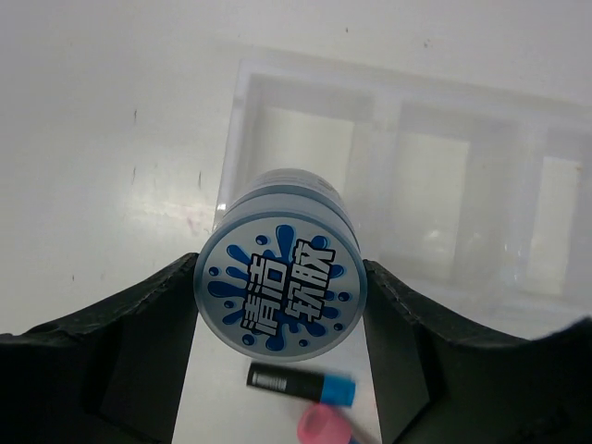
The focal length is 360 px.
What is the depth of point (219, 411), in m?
0.36
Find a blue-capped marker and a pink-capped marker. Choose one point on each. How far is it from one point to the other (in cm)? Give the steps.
Blue-capped marker: pixel (326, 388), depth ≈ 34.7 cm
Pink-capped marker: pixel (321, 425), depth ≈ 33.1 cm
Gap in the image plane ≈ 2.8 cm
Depth gap = 34.7 - 33.1 = 1.6 cm
Straight-line distance = √(gap in the image plane² + depth gap²) = √(2.8² + 1.6²) = 3.2 cm
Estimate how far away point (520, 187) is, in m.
0.29
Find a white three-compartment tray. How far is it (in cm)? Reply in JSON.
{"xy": [463, 180], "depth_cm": 36.4}
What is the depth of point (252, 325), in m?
0.13
